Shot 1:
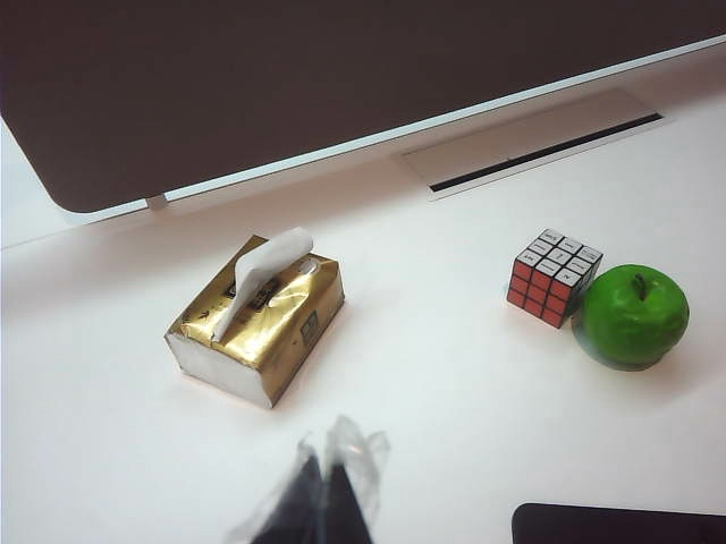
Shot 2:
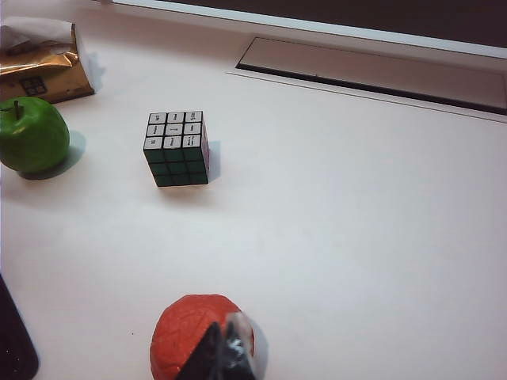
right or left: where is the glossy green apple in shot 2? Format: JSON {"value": "left"}
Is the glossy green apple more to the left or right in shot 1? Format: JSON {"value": "right"}
